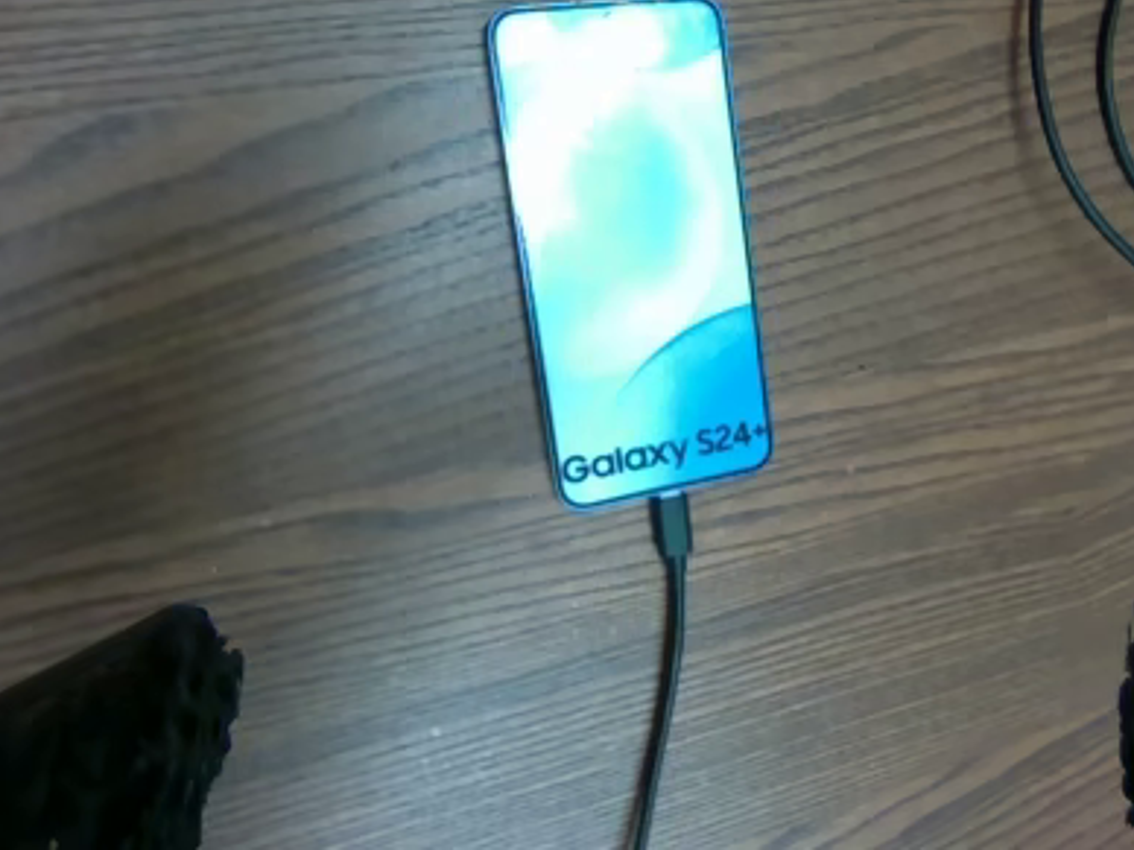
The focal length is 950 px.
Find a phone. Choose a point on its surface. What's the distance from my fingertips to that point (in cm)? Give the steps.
Where the fingertips would meet: pixel (679, 662), depth ~ 9.5 cm
Phone: pixel (612, 80), depth ~ 29.7 cm
Ahead = object depth - fingertip depth = 29.7 - 9.5 = 20.2 cm
Right of the fingertips ~ -2.3 cm
Down from the fingertips ~ -11.1 cm
Straight-line distance = sqrt(ahead**2 + right**2 + down**2) = sqrt(20.2**2 + (-2.3)**2 + (-11.1)**2) = 23.2 cm
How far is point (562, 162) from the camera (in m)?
0.295
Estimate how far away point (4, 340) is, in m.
0.258
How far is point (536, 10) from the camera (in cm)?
28.9
